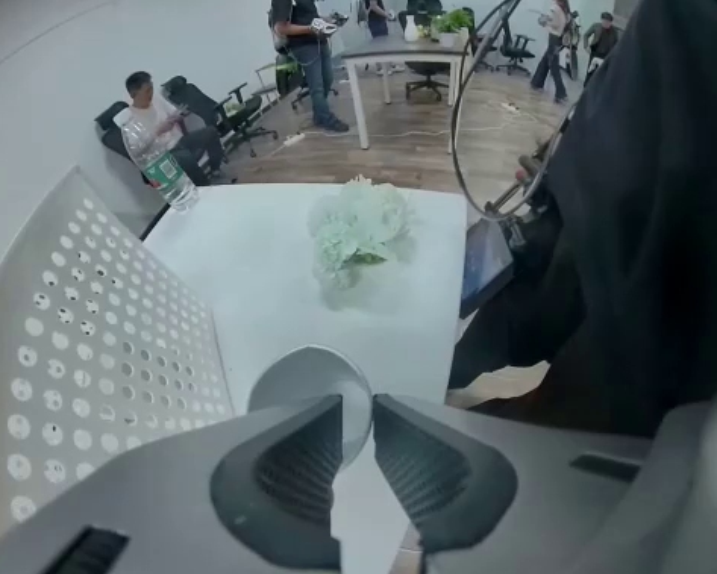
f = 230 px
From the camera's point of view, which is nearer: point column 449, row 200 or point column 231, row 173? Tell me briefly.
Going with point column 449, row 200.
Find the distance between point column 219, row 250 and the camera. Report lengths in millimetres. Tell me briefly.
Maybe 319 mm.
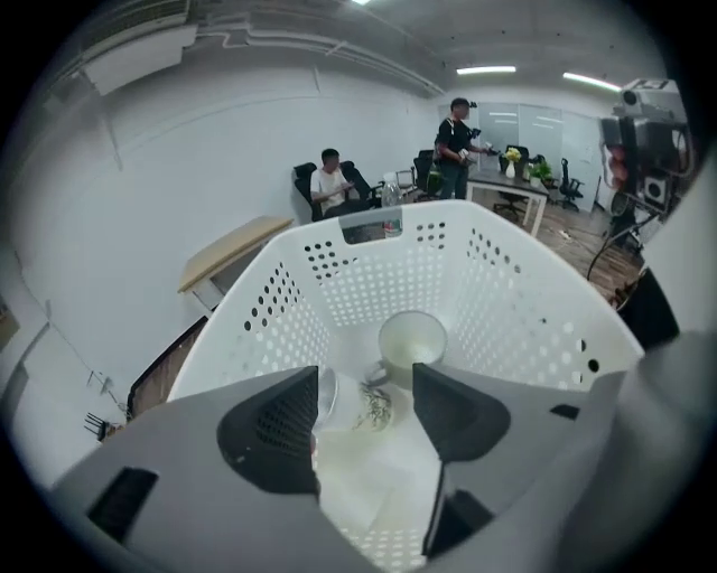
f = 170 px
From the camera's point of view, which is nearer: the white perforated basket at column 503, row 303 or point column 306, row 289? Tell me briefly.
Going with the white perforated basket at column 503, row 303.
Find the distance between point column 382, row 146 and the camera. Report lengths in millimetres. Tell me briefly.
Maybe 2758 mm.
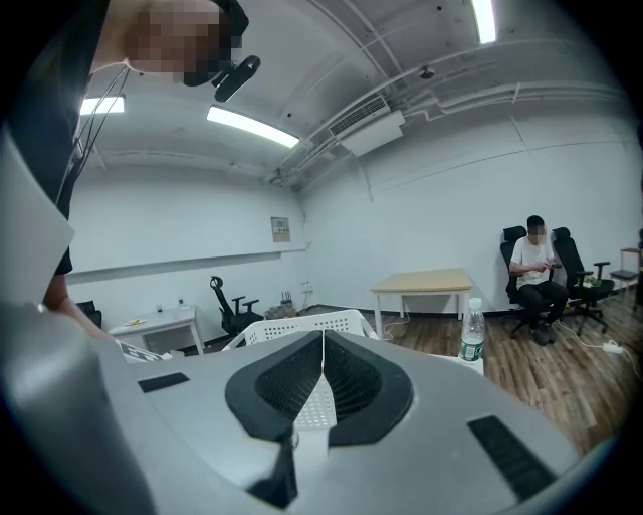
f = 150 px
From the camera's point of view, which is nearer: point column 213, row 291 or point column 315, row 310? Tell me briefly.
Going with point column 213, row 291.
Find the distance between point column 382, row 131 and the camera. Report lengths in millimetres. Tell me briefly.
Maybe 1760 mm.
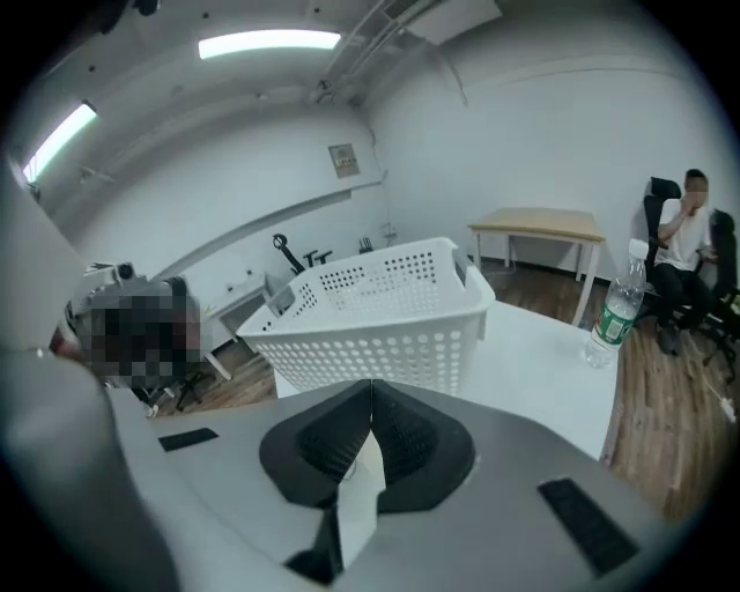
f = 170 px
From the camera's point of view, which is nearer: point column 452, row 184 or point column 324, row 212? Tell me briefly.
Going with point column 452, row 184.
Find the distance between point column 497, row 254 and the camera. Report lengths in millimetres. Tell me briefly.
Maybe 2014 mm.
